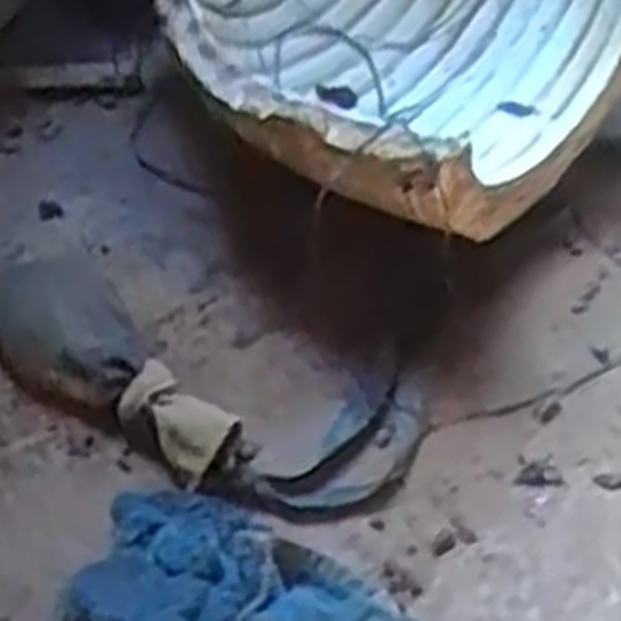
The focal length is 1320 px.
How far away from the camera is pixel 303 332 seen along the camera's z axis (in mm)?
886

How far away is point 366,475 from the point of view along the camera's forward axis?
34.05 inches

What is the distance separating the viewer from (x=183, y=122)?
1039mm

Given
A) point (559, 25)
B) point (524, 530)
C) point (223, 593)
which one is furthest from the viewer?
point (559, 25)

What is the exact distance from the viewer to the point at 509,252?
953 millimetres

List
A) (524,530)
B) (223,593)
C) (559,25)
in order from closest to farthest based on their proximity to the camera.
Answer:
(223,593), (524,530), (559,25)

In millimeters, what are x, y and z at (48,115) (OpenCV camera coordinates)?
(-201, -149, 1040)

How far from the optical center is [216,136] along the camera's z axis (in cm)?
102.9

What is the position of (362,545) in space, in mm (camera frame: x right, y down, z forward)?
(33, 151, 838)

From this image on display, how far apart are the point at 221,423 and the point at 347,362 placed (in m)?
0.10

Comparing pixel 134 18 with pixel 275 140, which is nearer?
pixel 275 140

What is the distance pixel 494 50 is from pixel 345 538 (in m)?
0.41

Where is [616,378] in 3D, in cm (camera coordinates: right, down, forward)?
(21.2, 4.7, 90.9)

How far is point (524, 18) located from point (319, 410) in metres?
0.35

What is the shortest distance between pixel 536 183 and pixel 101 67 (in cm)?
35.1

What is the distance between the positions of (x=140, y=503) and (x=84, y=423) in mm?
69

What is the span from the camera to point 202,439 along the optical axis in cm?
83.1

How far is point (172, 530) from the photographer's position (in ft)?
2.67

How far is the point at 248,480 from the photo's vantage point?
85.2 cm

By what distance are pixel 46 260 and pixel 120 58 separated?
0.19m

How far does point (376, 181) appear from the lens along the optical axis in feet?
2.72

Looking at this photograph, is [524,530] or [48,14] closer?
[524,530]
